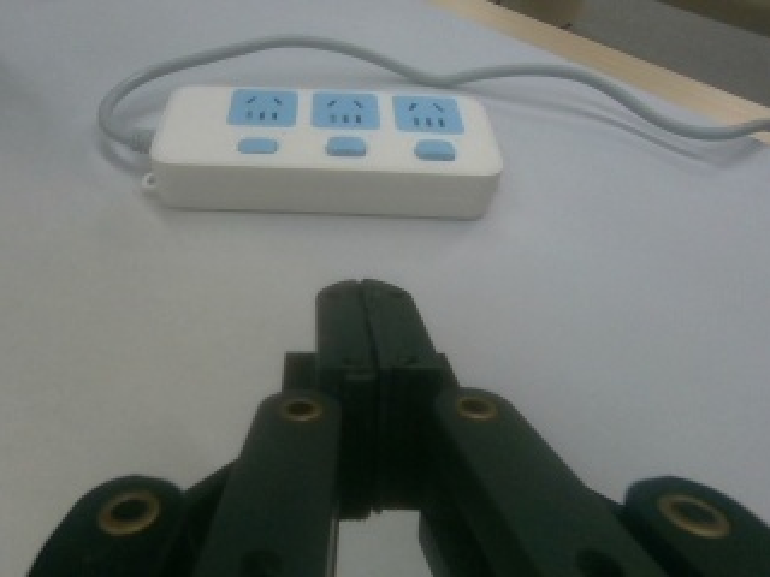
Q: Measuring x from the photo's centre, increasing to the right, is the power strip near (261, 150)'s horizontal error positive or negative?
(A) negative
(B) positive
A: (A)
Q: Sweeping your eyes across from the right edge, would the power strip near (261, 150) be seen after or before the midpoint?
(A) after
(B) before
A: (A)
